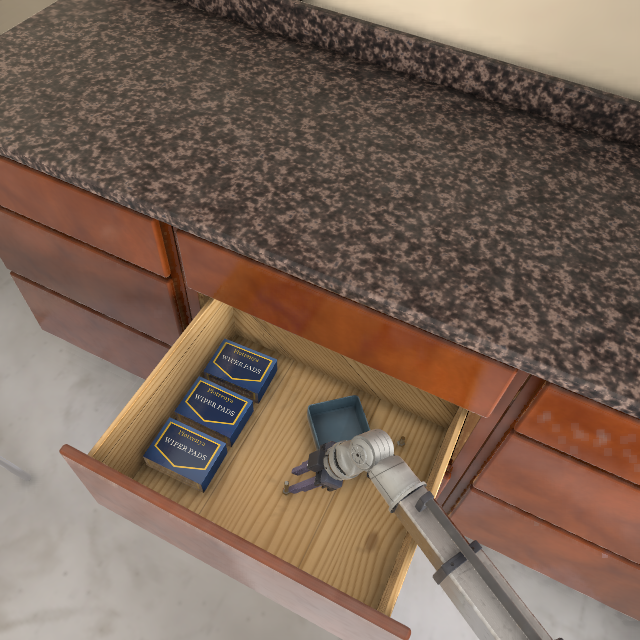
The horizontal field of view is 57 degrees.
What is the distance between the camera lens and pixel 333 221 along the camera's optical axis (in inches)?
41.24

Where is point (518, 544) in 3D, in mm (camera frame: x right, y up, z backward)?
(476, -538, -1400)

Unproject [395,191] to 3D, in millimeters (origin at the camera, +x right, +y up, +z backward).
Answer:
(143, 243, -1103)

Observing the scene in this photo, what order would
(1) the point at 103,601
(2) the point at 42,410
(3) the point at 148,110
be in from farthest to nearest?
(2) the point at 42,410, (1) the point at 103,601, (3) the point at 148,110

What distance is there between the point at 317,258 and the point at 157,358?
74.5 centimetres

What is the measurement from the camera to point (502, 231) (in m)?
1.055

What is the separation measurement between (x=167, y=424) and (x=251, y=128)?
2.121ft

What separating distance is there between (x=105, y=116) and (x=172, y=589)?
1153 mm

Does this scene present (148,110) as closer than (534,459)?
No

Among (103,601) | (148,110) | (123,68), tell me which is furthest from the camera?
(103,601)

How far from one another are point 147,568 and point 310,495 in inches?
23.44

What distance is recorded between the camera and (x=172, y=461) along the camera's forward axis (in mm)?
1206

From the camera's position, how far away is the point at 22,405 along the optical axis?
1.783 metres

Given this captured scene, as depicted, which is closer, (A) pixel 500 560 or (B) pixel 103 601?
(B) pixel 103 601

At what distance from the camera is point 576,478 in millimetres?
1082

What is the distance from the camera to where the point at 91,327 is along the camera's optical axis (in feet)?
5.298

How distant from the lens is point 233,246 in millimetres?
1020

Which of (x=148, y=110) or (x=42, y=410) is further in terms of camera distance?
(x=42, y=410)

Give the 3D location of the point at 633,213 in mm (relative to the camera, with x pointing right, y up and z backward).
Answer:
(592, 201, -1102)

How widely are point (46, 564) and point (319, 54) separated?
1455 millimetres

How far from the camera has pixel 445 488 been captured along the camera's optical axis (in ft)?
4.616

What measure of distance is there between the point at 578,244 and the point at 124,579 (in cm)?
134.4

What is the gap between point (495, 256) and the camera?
1.018 metres
